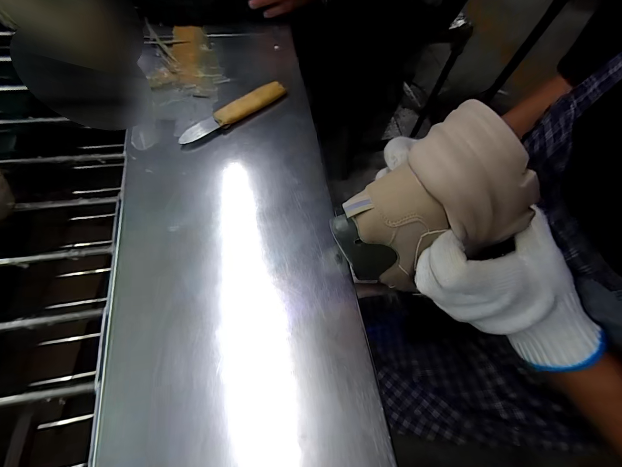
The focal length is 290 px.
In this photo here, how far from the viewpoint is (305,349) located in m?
0.273

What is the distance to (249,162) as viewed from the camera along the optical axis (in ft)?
1.167

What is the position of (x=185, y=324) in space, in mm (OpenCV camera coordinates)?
(-118, 86, 275)

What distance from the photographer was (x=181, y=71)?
414mm

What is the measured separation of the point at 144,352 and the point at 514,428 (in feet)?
1.379

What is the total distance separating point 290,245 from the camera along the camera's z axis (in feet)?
1.030

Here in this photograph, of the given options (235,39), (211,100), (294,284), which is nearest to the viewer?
(294,284)

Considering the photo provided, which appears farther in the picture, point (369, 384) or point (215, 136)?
point (215, 136)

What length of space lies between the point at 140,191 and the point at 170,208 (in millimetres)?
42

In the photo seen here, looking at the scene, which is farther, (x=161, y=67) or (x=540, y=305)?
(x=161, y=67)

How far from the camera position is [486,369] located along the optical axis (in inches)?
14.30

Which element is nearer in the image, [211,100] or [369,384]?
[369,384]

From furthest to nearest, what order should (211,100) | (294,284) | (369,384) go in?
1. (211,100)
2. (294,284)
3. (369,384)

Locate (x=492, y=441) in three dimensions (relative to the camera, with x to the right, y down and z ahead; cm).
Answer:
(21.9, 25.1, 35.2)

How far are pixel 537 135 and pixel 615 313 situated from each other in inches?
6.15

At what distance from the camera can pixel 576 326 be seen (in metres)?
0.235

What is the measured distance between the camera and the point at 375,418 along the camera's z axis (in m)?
0.255

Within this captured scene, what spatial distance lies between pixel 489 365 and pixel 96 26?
75.3 centimetres

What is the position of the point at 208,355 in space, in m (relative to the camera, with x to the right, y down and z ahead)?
(-0.093, 0.110, 0.265)

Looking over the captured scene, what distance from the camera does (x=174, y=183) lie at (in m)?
0.338

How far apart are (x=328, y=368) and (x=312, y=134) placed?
0.289 meters

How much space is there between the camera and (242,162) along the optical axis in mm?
352

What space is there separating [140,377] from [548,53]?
82.69 inches
